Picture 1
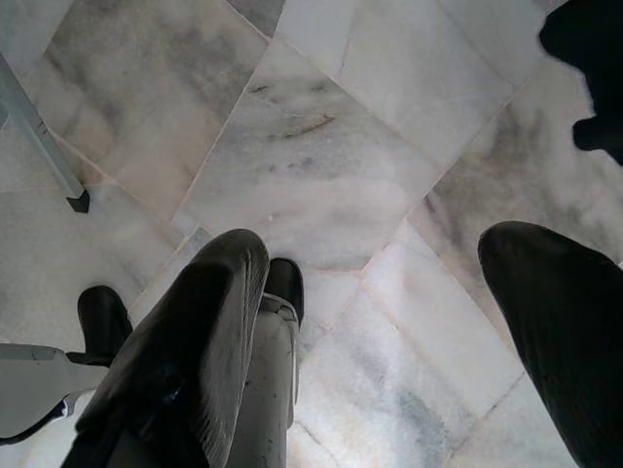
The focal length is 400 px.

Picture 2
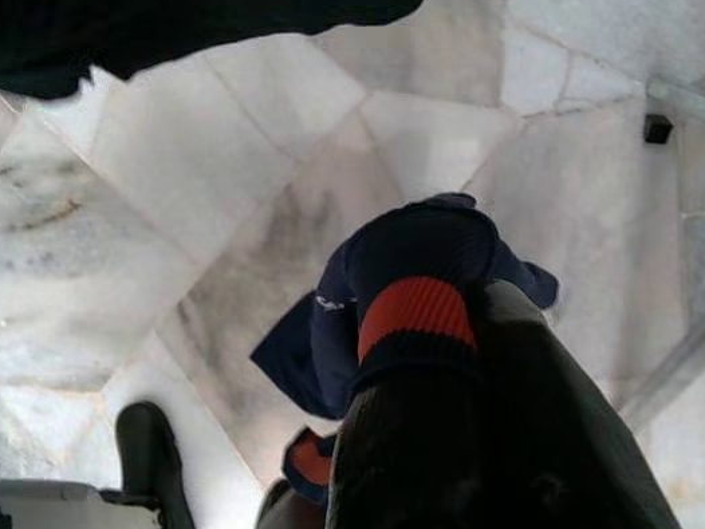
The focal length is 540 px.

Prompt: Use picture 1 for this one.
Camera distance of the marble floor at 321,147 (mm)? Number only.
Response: 635

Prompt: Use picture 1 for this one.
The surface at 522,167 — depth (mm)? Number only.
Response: 637

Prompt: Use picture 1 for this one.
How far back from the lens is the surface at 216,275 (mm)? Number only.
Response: 71

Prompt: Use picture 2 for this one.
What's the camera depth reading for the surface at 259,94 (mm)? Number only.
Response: 690

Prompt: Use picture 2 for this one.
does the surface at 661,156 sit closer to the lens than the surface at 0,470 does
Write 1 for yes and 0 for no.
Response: 1

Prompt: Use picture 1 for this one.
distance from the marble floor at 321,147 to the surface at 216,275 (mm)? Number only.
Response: 582

